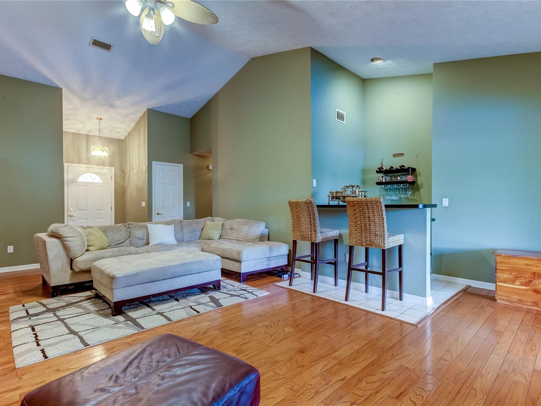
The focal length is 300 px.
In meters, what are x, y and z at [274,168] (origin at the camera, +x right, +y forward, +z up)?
(0.07, 4.98, 0.58)

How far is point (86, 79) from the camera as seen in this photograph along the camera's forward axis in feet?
16.9

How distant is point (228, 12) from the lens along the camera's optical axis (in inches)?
150

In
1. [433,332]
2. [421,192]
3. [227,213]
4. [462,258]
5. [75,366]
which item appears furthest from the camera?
[227,213]

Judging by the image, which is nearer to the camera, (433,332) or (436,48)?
(433,332)

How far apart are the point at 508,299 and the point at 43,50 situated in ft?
22.6

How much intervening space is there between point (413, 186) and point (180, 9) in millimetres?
4247

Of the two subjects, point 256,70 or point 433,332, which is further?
point 256,70

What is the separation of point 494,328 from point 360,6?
3.39m

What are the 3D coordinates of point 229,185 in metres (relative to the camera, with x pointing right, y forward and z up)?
(-0.81, 5.91, 0.35)

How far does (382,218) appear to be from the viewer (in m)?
3.03

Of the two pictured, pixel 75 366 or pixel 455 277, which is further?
pixel 455 277

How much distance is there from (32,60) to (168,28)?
2246mm

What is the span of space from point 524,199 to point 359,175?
2386mm

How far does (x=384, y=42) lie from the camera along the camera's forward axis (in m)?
3.92

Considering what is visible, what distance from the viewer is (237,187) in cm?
572

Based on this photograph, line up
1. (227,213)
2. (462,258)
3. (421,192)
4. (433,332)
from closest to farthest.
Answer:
(433,332), (462,258), (421,192), (227,213)

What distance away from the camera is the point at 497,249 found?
3.74m

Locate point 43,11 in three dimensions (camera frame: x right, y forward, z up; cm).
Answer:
(-285, 371, 240)

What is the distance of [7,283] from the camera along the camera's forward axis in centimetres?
414

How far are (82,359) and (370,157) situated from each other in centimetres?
500

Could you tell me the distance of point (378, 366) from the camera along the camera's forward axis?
2.00m

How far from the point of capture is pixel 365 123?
217 inches
